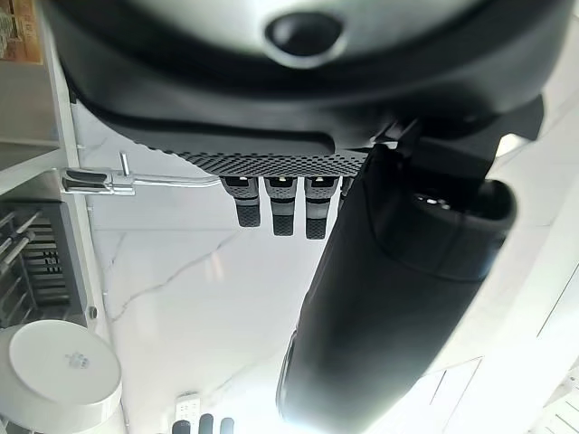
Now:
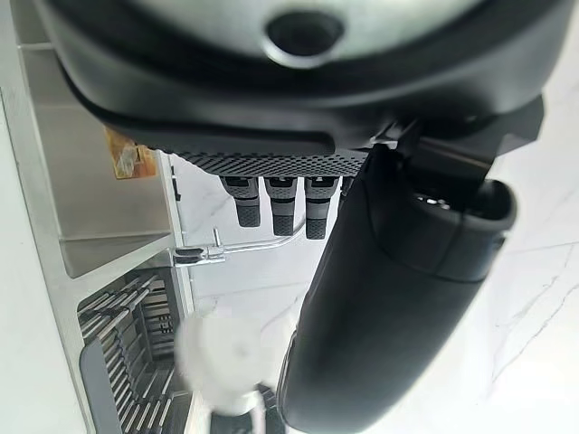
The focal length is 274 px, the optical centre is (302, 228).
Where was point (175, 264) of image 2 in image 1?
[66, 190]
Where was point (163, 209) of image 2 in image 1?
[50, 111]
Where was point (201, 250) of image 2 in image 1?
[103, 177]
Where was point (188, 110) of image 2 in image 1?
on the gripper
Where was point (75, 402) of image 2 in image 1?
out of view
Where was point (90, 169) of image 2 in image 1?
out of view
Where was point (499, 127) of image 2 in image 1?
on the gripper
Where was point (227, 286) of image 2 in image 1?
[136, 221]
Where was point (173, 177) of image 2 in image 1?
hidden
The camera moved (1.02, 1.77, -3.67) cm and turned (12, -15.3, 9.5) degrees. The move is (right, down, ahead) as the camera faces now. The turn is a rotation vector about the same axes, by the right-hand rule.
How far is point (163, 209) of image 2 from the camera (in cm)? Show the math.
Same point in image 1: (50, 111)
Lens distortion: small
Corrected for the turn = (50, 111) rotated by (-12, 15.3, -9.5) degrees = (160, 216)
Shift in y = 216 - 209 = 7 px, too small to triangulate
Estimated depth ≈ 55.5 cm
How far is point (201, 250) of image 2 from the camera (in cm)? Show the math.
Same point in image 1: (103, 177)
Lens distortion: small
Corrected for the turn = (103, 177) rotated by (-12, 15.3, -9.5) degrees = (199, 261)
Shift in y = 261 - 250 = 11 px
Pixels from centre = 261 - 228 = 33 px
Depth = (focal length × move down - pixels from centre × move ahead) / shift = (274 × 1.77 - 33 × (-3.67)) / 11 = (484.98 - (-121.11)) / 11 = 606.09 / 11 = 55.1 cm
